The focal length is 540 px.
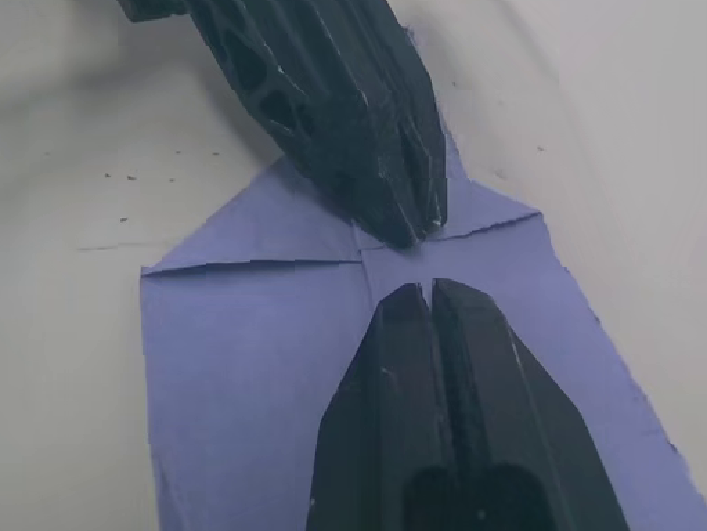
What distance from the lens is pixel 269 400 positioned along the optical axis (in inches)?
3.67

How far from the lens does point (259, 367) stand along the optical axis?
96 millimetres

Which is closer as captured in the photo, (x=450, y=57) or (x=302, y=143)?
(x=302, y=143)

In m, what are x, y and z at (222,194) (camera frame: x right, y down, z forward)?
(-0.028, -0.015, 0.117)

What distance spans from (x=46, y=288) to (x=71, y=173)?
0.03m

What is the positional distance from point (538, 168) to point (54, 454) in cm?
12.2

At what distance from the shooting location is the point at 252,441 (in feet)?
0.29

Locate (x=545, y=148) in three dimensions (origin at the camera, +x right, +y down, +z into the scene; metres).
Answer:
(0.053, -0.032, 0.144)

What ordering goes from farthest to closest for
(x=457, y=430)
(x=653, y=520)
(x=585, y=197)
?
1. (x=585, y=197)
2. (x=653, y=520)
3. (x=457, y=430)

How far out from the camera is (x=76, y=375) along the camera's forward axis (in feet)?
0.32

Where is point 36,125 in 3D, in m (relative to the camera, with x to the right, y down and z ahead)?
(-0.072, -0.032, 0.124)

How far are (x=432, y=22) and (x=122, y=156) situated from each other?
9.8 cm

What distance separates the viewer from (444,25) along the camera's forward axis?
161mm

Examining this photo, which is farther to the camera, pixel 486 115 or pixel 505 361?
pixel 486 115

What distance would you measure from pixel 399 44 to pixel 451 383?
0.212 ft

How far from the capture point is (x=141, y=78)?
13.4cm

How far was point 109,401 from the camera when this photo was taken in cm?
9.3

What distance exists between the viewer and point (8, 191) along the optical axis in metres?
0.12

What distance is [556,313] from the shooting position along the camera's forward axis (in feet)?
0.35

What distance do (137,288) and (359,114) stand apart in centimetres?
5.2

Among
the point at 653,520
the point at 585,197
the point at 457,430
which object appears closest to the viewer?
the point at 457,430

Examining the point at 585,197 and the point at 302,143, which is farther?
the point at 585,197

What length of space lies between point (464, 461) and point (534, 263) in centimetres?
6.2
